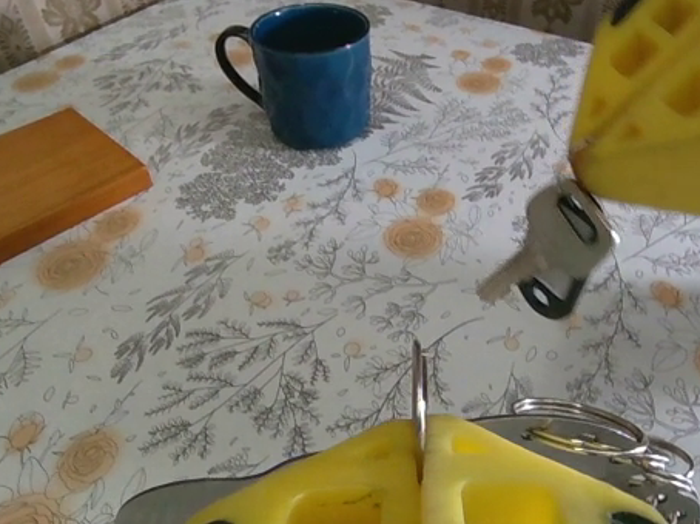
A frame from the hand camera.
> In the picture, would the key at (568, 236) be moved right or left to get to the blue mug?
Left
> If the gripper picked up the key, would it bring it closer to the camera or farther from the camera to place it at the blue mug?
Farther
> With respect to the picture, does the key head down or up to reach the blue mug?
Up
